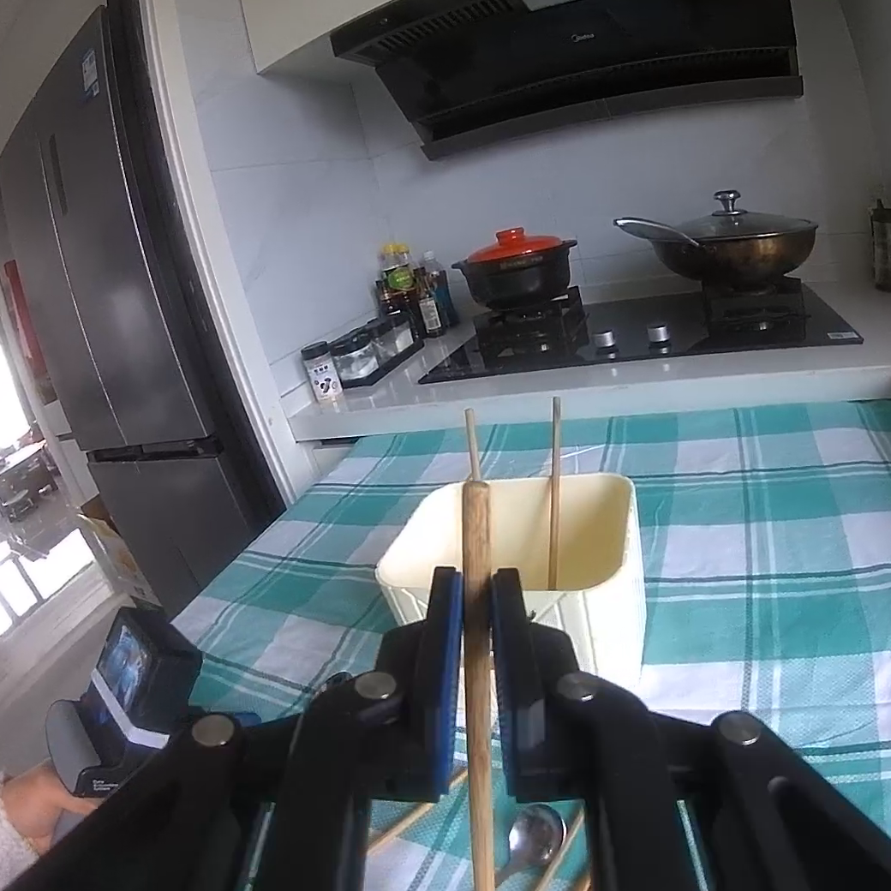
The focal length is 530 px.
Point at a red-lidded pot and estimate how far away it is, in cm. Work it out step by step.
Position in the image: (522, 268)
Opposite edges: (464, 278), (568, 257)
Size in the image = √((568 - 464)² + (278 - 257)²) = 106 px
True size ≈ 20.2 cm
Distance from the camera = focal length × true size / size in the image = 530 × 20.2 / 106 = 101.0 cm
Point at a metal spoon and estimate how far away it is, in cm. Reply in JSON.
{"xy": [535, 833], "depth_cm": 23.7}
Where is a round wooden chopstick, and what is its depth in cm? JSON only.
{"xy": [555, 477], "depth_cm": 38.5}
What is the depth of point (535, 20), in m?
0.79
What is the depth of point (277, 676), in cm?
43.0
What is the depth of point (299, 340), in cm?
100.6
